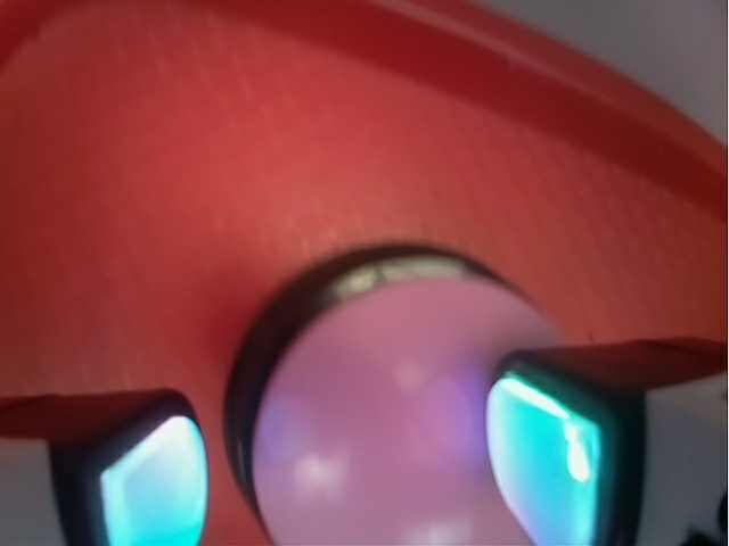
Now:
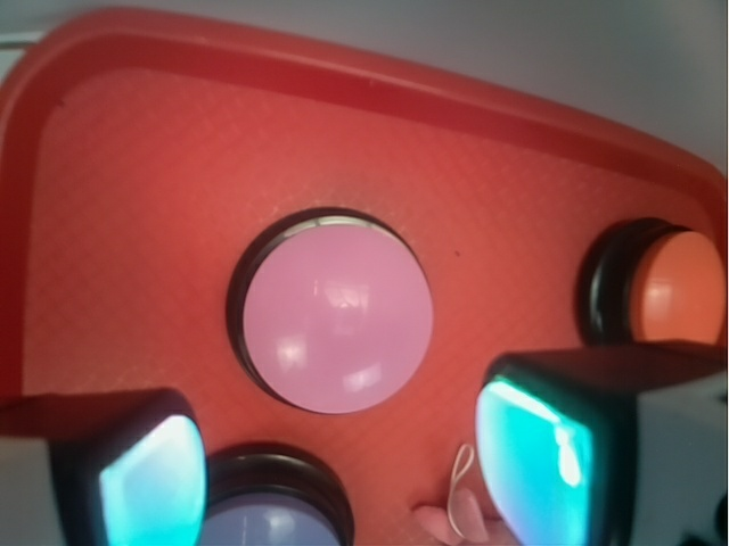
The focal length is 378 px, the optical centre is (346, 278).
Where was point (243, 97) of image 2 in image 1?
[306, 57]
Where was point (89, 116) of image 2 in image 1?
[71, 56]
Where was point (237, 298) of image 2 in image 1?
[252, 383]
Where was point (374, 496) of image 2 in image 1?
out of view
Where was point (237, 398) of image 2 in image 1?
[228, 519]
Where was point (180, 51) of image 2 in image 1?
out of view
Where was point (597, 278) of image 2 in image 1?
out of view
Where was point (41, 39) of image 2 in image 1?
out of view
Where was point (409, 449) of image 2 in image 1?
out of view
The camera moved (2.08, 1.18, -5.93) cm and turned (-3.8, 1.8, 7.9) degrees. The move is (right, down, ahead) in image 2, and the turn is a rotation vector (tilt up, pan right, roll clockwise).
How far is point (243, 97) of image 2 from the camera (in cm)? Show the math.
Same point in image 1: (306, 57)
Lens distortion: small
Corrected for the turn = (306, 57) rotated by (3.8, -1.8, -7.9) degrees = (259, 30)
Parallax in y = 30 - 97 = -67 px
Pixels from centre = 30 - 278 = -248 px
Depth = (focal length * move down - pixels from centre * move ahead) / parallax = (378 * 1.18 - (-248) * (-5.93)) / (-67) = (446.04 - 1470.64) / (-67) = -1024.6 / (-67) = 15.3 cm
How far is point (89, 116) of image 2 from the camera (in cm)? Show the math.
Same point in image 1: (71, 56)
Lens distortion: too large to triangulate
Estimated depth ≈ 14.3 cm
